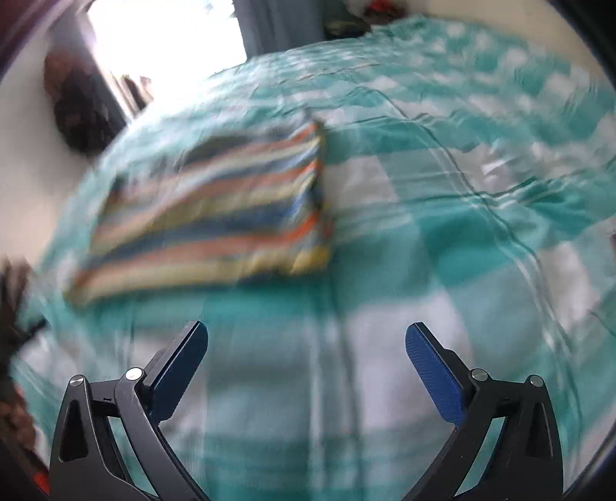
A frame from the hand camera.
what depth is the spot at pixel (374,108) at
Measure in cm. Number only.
28.8
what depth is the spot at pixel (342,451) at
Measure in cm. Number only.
8.7
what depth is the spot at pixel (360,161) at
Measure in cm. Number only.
20.7
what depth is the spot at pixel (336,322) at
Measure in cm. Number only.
13.0
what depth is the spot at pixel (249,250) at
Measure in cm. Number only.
17.0
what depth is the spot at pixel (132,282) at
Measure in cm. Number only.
18.2
